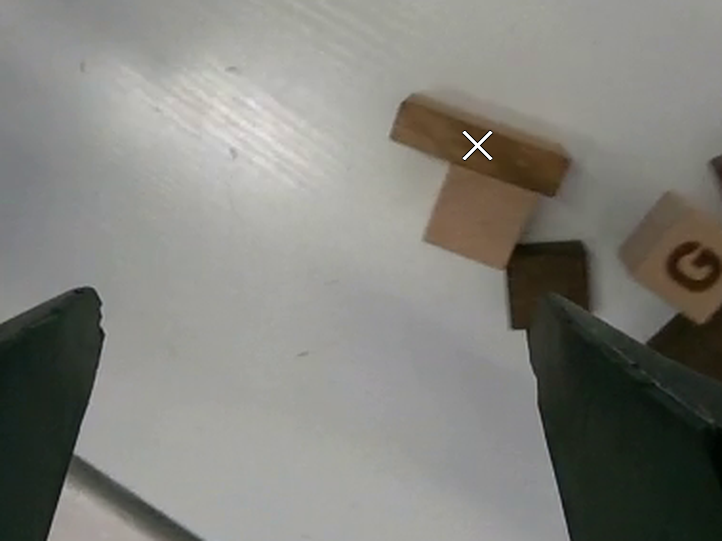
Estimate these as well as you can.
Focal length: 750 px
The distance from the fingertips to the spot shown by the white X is 5 inches.
